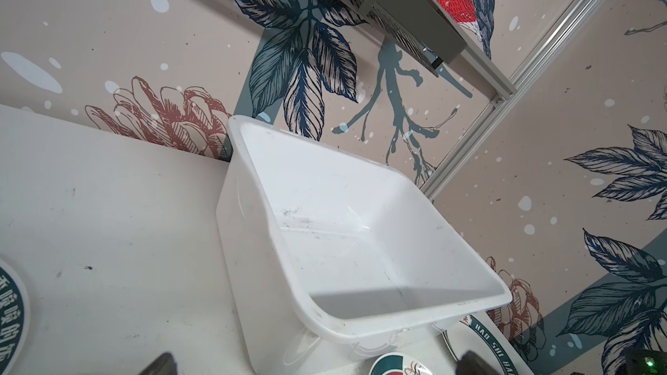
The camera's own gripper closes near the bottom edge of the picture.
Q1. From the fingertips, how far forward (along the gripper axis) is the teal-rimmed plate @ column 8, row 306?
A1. Roughly 11.3 centimeters ahead of the tips.

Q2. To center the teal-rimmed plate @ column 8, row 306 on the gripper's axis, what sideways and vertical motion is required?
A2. Go 25.0 centimeters to the left and 8.7 centimeters down.

